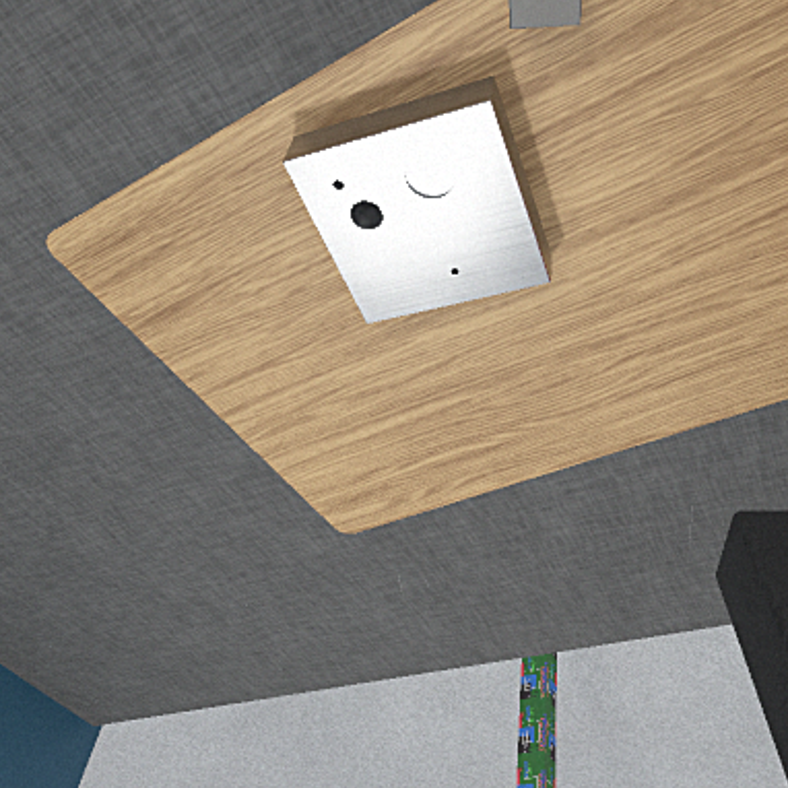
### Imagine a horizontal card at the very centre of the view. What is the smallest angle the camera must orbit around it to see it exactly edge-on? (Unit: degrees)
45°

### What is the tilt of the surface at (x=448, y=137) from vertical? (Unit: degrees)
90°

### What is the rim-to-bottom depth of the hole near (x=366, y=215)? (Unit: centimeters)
2.4 cm

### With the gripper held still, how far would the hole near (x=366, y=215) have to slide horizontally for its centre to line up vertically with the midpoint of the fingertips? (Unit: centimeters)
17.7 cm

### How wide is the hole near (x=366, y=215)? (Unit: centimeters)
1.9 cm

